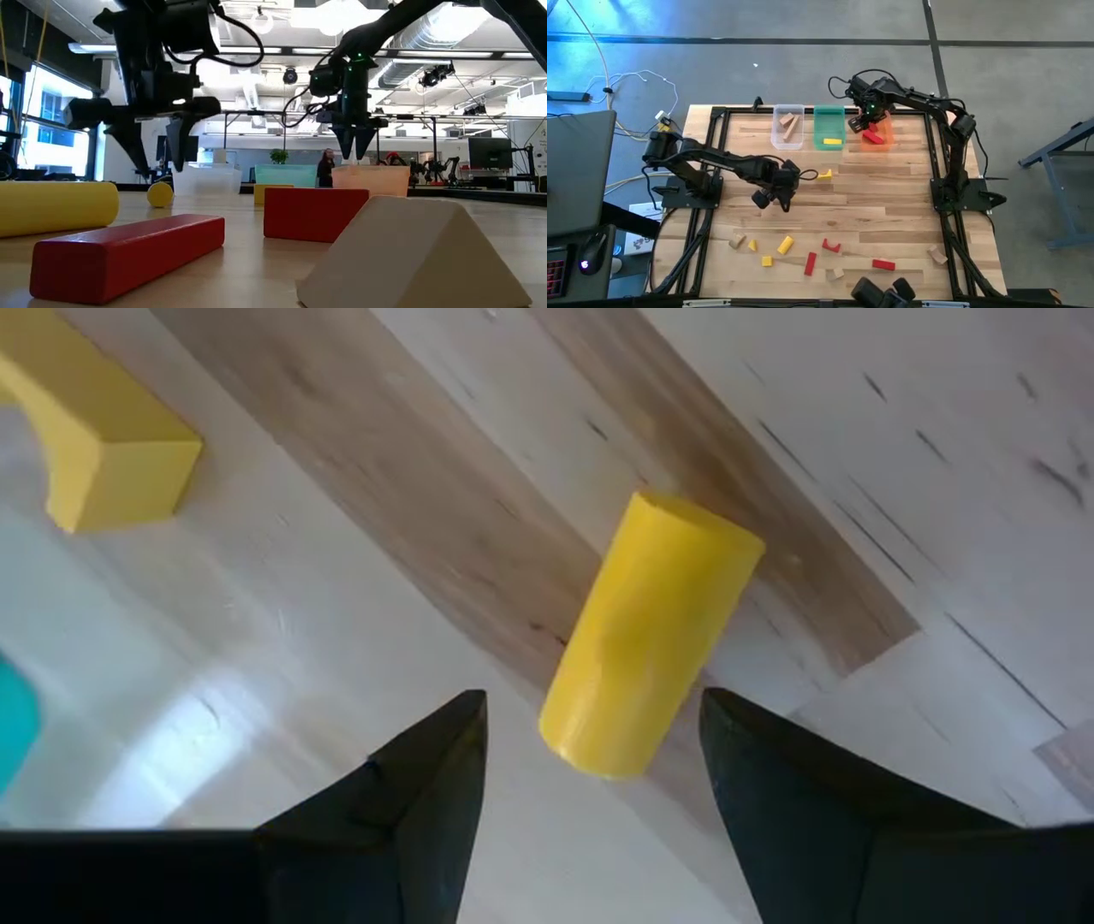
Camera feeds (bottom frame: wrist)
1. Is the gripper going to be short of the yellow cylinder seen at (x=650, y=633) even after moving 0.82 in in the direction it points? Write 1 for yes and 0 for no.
0
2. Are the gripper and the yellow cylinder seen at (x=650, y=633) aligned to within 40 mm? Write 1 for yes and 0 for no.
1
